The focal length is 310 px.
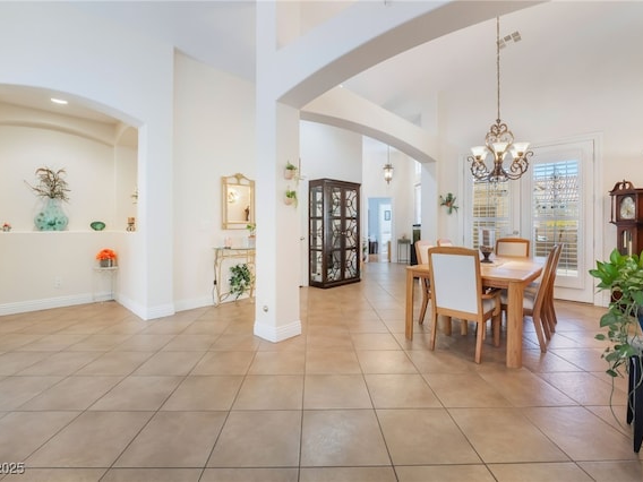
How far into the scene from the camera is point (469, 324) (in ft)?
11.9

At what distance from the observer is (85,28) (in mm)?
3337

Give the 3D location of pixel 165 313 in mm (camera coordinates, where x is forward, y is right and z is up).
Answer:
(3871, -1947, -913)

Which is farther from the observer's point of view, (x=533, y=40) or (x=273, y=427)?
(x=533, y=40)

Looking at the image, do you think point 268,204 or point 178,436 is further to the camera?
point 268,204

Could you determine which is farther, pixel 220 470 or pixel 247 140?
pixel 247 140

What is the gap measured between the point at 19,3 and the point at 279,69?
261cm

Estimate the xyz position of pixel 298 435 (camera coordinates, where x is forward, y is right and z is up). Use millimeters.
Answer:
(1649, -124, -1035)

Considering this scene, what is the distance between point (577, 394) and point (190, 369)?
276cm

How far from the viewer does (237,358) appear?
8.68ft

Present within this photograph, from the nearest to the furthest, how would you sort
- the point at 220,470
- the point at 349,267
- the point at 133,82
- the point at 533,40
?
the point at 220,470, the point at 133,82, the point at 533,40, the point at 349,267

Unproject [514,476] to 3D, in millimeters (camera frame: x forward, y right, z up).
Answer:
(1363, 852, -1043)

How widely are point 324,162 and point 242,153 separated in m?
1.93

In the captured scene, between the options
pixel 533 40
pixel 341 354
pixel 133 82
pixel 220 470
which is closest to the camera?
pixel 220 470

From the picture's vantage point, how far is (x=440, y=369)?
7.92 feet

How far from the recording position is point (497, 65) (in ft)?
15.4

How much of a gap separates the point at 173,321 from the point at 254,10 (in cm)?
366

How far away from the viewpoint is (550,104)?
4.78 metres

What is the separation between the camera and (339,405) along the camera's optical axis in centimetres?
192

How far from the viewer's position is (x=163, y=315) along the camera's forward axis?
12.6 ft

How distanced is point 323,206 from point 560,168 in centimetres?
381

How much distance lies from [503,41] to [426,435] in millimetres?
5177

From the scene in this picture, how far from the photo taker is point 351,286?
5850mm
